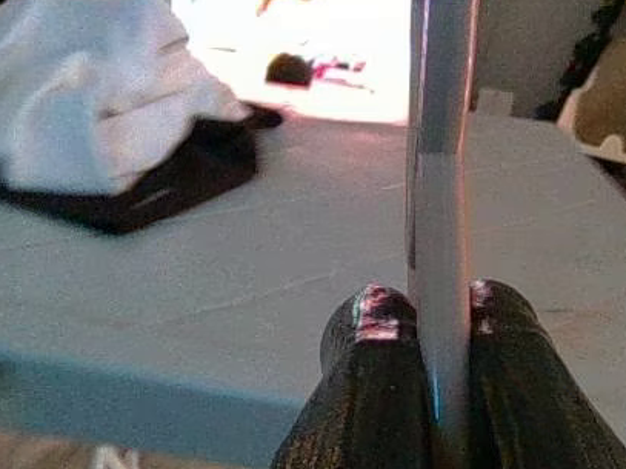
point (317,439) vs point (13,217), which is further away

point (13,217)

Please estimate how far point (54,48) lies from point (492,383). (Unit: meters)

0.428

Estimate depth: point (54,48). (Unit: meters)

0.427

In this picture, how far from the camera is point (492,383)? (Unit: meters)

0.067

